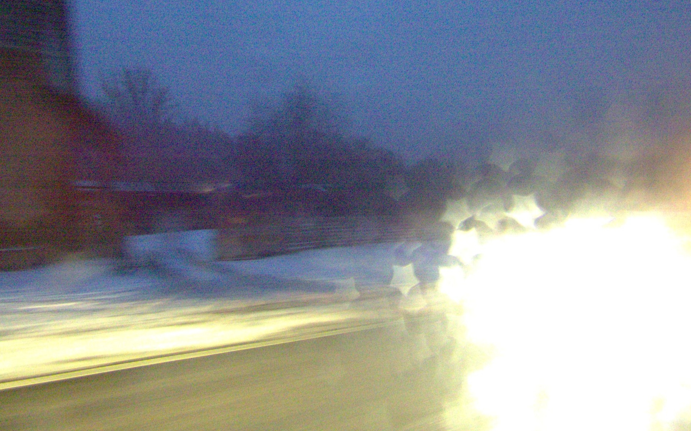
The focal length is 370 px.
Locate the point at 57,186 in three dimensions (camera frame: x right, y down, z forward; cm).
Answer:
(-978, -96, 1264)

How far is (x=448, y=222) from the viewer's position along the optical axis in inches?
858

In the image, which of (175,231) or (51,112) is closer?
(51,112)

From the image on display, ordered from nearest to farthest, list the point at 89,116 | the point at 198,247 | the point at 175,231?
the point at 89,116
the point at 198,247
the point at 175,231

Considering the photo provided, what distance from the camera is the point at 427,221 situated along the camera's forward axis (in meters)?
21.0

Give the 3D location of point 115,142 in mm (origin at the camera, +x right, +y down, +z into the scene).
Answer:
(-7640, -2333, 12371)

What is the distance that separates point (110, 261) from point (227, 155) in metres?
16.1

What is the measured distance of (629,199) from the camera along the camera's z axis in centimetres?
2284

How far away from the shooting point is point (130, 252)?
1380 centimetres

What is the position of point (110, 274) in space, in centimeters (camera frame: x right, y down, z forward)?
(-541, 131, 854)

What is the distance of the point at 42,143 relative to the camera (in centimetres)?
1030

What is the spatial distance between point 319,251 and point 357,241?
146 inches

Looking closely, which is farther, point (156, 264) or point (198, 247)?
point (198, 247)

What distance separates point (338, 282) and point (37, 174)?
28.8ft

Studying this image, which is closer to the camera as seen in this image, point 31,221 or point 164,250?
point 31,221

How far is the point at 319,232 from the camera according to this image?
17456 millimetres

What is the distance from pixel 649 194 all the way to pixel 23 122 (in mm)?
29032

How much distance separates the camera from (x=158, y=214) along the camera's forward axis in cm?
4247

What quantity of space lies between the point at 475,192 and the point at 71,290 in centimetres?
2408

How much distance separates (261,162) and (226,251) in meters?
9.12

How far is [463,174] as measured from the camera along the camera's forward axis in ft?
86.4

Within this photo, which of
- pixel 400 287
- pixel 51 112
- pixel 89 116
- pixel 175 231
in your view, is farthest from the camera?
pixel 175 231

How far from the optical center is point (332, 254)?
12833 mm
